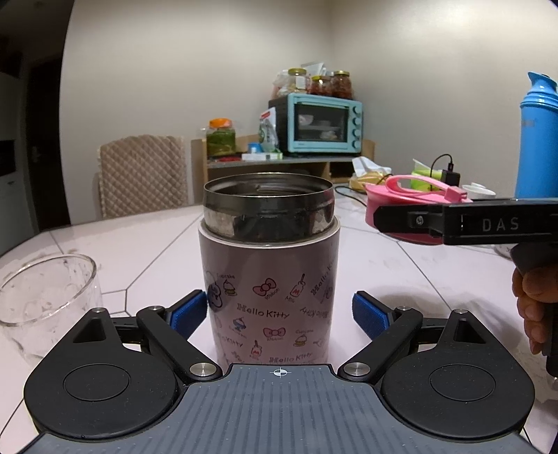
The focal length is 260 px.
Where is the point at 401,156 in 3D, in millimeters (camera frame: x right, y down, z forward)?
(572, -348, 1099)

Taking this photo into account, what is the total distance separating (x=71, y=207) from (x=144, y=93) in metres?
0.690

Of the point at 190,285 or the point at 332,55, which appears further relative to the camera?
the point at 332,55

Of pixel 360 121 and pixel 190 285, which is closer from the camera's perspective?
pixel 190 285

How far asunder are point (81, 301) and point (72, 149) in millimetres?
1333

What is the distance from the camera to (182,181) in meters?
1.135

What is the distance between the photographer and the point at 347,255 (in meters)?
0.348

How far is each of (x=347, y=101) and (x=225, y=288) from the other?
1.314 m

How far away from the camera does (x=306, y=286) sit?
0.128 meters

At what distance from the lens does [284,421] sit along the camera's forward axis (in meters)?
0.045

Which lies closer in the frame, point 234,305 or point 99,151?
point 234,305

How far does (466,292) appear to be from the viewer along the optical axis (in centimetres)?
24.3

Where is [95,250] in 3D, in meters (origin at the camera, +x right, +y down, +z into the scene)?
(-0.297, 0.032, 0.345)

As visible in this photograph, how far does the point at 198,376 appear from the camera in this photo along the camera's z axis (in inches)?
2.38

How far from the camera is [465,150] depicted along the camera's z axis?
79.6 cm

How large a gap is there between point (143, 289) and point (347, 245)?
28.3 centimetres

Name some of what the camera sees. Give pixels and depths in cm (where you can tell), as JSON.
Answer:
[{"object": "pink Hello Kitty food jar", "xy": [268, 279], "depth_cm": 12.1}, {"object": "padded chair", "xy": [143, 174], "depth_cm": 104.2}, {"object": "blue bottle", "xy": [538, 136]}, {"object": "clear glass bowl", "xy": [45, 290]}, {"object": "teal oven", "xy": [324, 126], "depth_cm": 123.6}]

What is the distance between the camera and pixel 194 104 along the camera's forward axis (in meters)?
1.153
